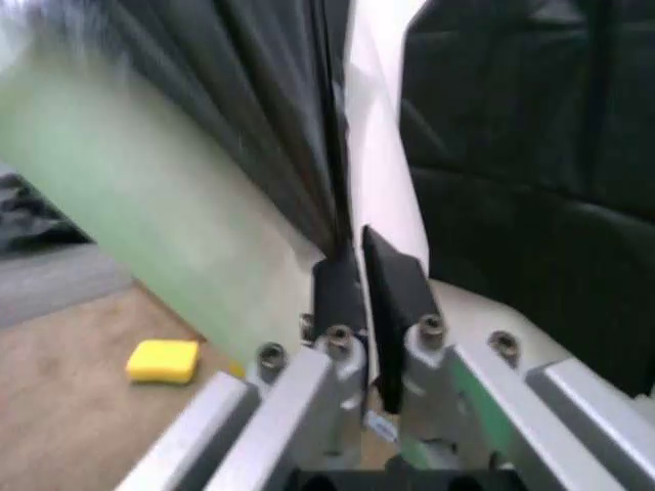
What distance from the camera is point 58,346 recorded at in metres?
0.625

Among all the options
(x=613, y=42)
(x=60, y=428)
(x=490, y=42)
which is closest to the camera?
(x=613, y=42)

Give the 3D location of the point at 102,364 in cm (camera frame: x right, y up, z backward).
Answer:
(-40.0, -15.9, -60.0)

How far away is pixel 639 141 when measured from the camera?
27.6 cm

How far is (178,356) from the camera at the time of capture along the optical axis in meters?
0.595

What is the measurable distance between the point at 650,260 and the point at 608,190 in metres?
0.054

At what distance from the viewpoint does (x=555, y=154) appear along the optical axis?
12.88 inches

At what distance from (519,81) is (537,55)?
23mm

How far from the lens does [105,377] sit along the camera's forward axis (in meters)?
0.576

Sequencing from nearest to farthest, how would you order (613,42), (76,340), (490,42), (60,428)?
(613,42), (490,42), (60,428), (76,340)

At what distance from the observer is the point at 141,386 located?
0.572m

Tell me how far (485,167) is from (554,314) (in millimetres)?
141

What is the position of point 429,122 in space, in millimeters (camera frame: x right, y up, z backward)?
(134, 119, -419)

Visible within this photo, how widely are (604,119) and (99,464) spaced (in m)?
0.661

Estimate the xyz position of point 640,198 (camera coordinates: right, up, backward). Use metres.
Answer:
(0.271, 0.031, -0.280)

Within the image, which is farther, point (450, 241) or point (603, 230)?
point (450, 241)

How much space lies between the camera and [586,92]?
11.80 inches

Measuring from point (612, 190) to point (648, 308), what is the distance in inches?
3.21

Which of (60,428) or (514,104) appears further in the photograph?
(60,428)

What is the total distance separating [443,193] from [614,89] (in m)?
0.179

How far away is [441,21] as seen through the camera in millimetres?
389

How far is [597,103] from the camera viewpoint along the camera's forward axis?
11.60 inches
